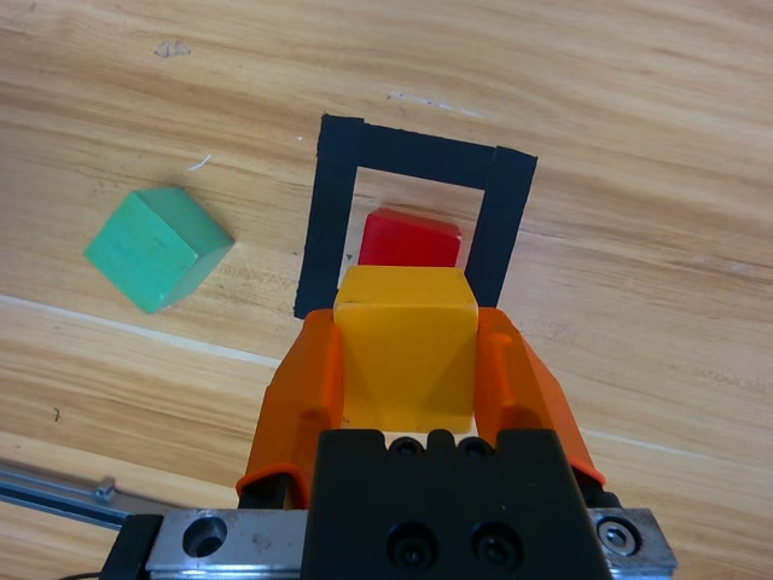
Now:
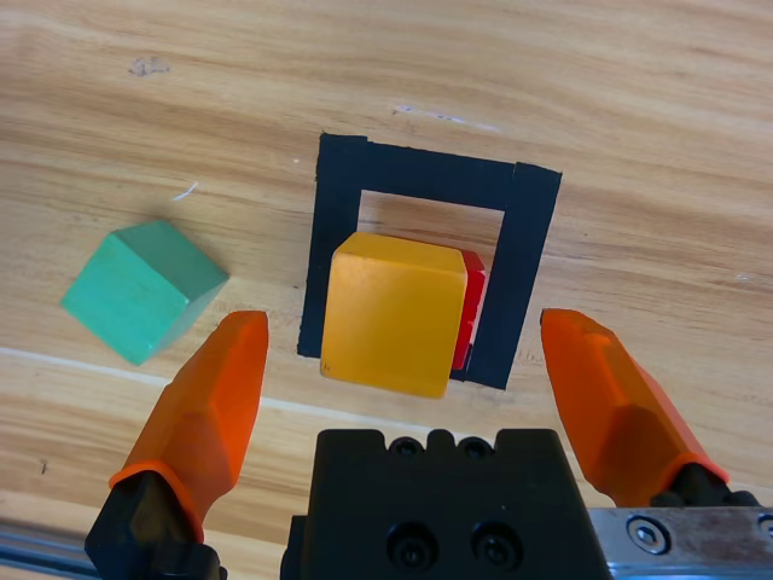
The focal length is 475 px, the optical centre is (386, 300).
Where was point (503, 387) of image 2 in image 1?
hidden
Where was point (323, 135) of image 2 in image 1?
[324, 116]
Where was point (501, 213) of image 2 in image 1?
[482, 192]
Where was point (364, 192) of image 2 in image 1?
[359, 169]
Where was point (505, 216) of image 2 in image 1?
[485, 195]
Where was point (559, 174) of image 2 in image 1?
[535, 158]
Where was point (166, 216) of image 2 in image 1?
[180, 185]
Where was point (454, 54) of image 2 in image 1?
[443, 47]
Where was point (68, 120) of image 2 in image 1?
[98, 94]
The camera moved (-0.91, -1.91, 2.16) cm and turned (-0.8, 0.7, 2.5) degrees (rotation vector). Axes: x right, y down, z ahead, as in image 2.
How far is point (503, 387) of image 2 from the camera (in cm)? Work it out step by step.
Match in image 1: hidden, so can't triangulate
Depth by eye ~ 22.7 cm
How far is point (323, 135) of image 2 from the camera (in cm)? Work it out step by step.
Match in image 1: (324, 116)
Lens distortion: small
With the camera's turn undone = (324, 116) rotated by (0.8, -0.7, -2.5) degrees = (310, 111)
Shift in y = 111 - 135 = -24 px
Pixels from centre = 111 - 300 = -189 px
Depth = (focal length * move down - pixels from centre * move ahead) / shift = (475 * (-1.91) - (-189) * 2.16) / (-24) = (-907.25 - (-408.24)) / (-24) = -499.01 / (-24) = 20.8 cm
